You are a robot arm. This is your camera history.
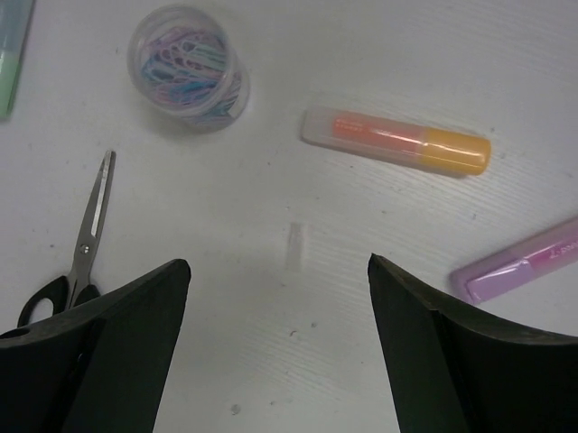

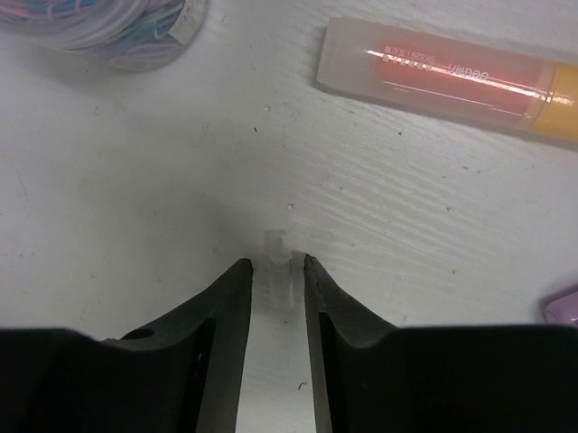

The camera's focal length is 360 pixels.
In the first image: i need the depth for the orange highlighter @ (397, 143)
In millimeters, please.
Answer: 222 millimeters.
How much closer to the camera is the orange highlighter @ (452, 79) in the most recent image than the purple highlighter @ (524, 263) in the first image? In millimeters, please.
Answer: 102 millimeters.
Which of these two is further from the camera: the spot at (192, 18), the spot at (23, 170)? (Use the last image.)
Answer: The spot at (23, 170).
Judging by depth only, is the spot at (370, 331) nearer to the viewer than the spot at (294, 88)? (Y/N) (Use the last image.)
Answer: Y.
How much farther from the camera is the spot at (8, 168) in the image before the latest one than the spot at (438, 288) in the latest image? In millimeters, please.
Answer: 102 millimeters.
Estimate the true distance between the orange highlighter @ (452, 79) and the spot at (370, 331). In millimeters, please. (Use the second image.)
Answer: 91 millimeters.
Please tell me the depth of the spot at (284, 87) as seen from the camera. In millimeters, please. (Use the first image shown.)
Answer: 241 millimeters.
